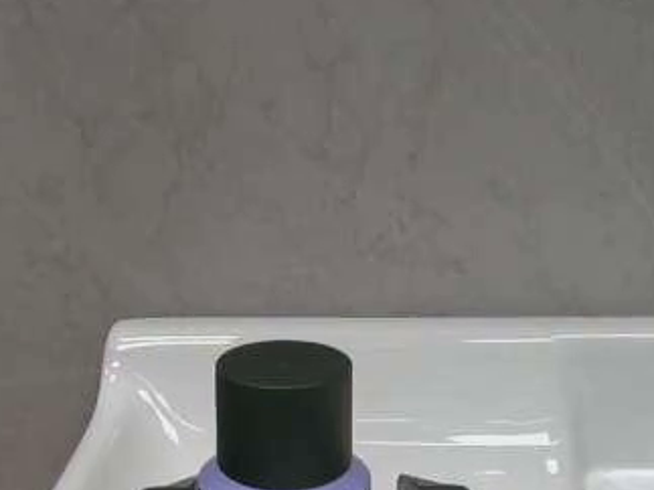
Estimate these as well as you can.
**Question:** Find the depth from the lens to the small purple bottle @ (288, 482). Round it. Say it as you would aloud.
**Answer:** seven inches

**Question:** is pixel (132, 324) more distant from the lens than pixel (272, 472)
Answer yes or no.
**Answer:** yes

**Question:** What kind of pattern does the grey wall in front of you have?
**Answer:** Faint, mottled, stone-like markings

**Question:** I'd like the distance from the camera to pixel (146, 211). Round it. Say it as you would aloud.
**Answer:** fifteen inches

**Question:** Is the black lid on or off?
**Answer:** The black lid is on.

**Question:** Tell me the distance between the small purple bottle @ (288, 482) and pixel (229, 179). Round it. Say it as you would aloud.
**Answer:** nine inches

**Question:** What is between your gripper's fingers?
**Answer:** A purple bottle with a black cap is between your gripper's fingers.

